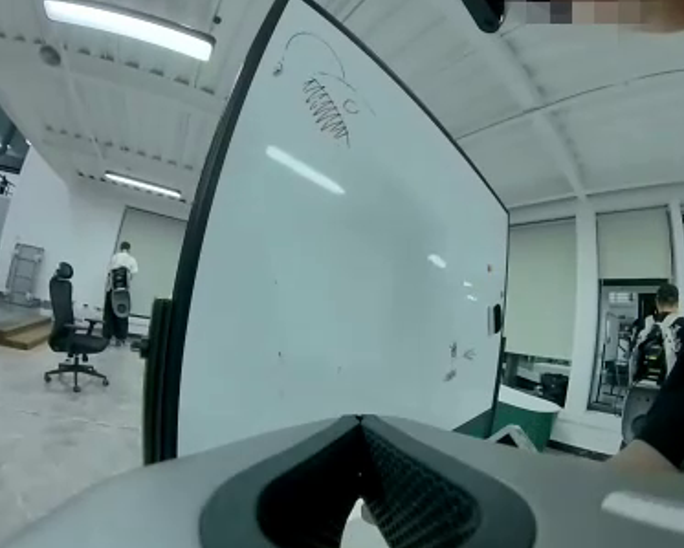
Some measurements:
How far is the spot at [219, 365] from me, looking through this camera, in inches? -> It's roughly 12.5 inches from the lens.
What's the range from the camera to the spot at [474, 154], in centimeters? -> Roughly 250.5 centimeters from the viewpoint.
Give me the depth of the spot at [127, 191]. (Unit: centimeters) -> Estimated at 436.7 centimeters.
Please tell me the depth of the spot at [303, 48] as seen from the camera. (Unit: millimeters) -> I'd estimate 396 millimeters.
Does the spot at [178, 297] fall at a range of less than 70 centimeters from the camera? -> yes
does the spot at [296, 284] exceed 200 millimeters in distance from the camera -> yes
